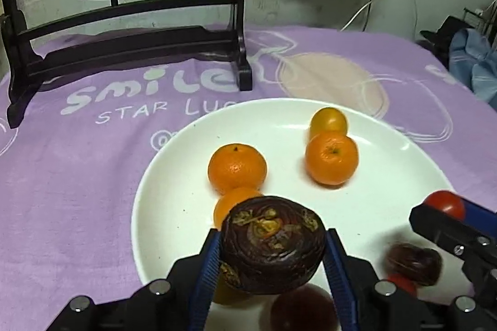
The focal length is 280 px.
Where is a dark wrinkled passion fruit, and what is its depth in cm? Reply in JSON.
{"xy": [272, 256], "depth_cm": 10.0}
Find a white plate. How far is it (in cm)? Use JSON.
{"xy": [399, 166], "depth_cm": 25.0}
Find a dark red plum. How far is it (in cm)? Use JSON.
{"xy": [303, 318], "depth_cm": 12.3}
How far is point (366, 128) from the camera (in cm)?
27.0
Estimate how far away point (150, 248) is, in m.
0.16
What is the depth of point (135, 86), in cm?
32.0
